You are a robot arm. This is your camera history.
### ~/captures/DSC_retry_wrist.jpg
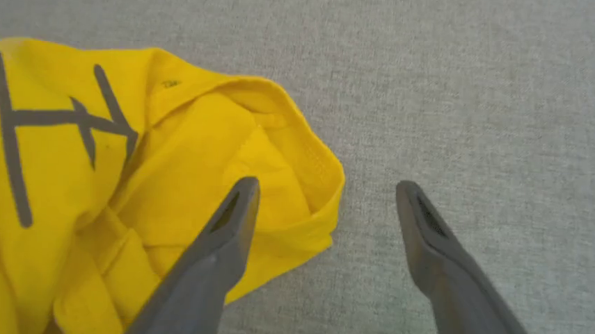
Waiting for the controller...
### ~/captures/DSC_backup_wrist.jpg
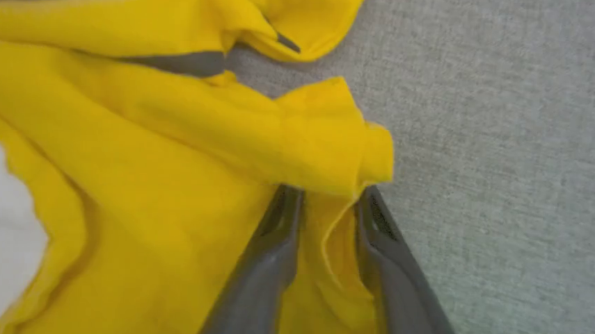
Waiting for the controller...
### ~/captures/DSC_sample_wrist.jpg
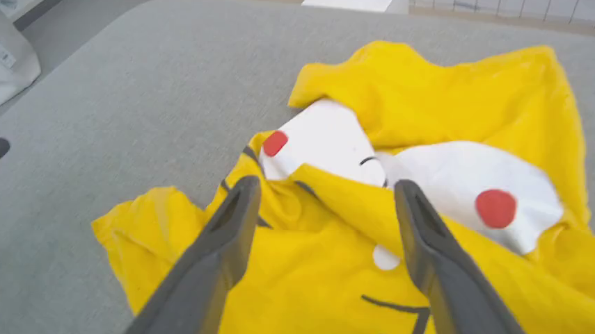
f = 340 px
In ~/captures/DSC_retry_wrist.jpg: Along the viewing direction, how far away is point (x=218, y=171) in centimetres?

13

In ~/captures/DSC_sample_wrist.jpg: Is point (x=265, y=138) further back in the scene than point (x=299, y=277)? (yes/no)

yes

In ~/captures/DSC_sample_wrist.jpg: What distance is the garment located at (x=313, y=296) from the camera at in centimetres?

19

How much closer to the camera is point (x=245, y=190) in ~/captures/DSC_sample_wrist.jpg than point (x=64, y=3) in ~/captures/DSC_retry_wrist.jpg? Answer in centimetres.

8

